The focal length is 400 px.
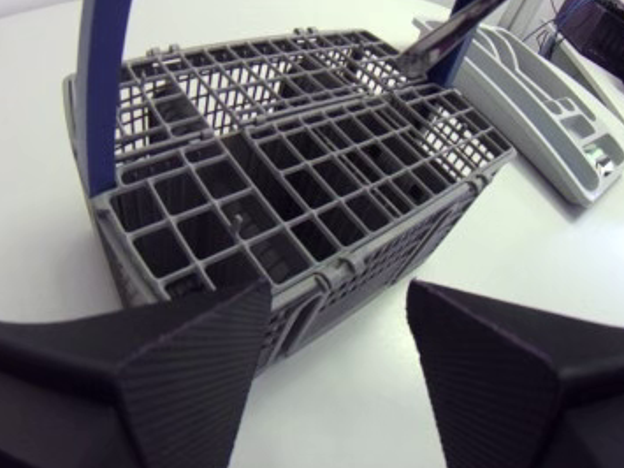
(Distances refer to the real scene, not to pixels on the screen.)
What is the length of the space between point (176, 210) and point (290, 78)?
102 millimetres

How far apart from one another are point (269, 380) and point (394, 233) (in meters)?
0.126

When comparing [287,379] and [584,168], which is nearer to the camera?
[287,379]

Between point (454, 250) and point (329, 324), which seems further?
point (454, 250)

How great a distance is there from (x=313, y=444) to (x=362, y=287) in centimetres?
9.6

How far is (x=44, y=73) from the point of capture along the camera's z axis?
32.3 cm

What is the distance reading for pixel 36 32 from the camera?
35.9 centimetres

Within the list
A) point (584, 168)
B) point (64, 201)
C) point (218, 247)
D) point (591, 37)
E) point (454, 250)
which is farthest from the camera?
point (591, 37)

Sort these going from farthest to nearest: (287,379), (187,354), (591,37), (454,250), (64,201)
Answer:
1. (591,37)
2. (454,250)
3. (64,201)
4. (287,379)
5. (187,354)

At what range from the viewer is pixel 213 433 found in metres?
0.075

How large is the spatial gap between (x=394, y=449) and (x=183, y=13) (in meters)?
0.536

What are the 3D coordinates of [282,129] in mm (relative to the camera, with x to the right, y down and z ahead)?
(-14, -47, 175)

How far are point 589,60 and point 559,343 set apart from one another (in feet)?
4.895

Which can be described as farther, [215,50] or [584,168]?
[584,168]

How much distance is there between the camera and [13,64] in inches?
12.51

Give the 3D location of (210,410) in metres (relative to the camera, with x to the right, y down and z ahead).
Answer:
(-0.021, 0.036, 0.073)

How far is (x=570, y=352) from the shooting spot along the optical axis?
0.151ft

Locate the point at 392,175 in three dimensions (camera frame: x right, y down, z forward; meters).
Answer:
(0.036, -0.026, 0.172)

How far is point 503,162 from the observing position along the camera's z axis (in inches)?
8.20

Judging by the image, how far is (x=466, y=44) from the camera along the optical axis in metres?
0.214

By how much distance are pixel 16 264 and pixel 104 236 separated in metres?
0.156

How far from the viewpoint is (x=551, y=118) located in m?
0.458

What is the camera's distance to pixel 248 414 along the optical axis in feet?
0.684
